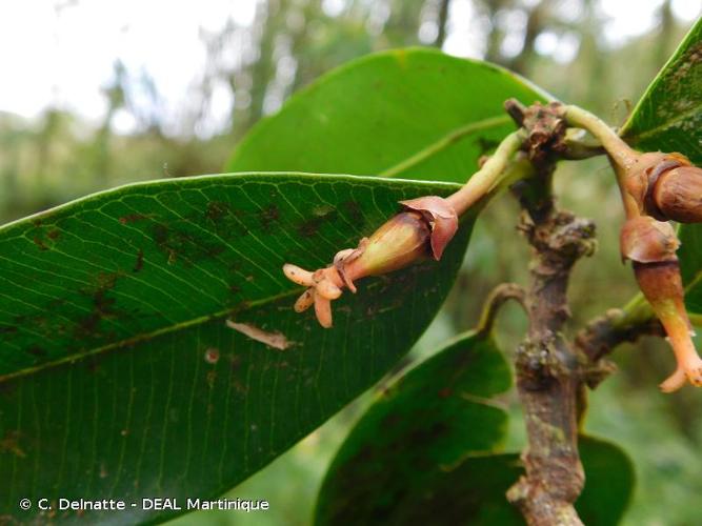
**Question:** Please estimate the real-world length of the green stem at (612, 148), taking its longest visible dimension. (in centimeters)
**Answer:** 1.6 centimeters

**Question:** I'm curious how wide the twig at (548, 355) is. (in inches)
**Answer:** 0.3 inches

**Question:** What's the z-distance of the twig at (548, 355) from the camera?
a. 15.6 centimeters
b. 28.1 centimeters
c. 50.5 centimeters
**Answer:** a

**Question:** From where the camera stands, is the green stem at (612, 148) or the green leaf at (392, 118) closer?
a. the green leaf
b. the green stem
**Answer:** b

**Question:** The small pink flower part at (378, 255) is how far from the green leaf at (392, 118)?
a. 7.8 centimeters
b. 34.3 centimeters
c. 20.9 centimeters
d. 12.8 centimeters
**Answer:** a

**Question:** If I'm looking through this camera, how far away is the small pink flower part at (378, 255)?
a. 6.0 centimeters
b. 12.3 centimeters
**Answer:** b

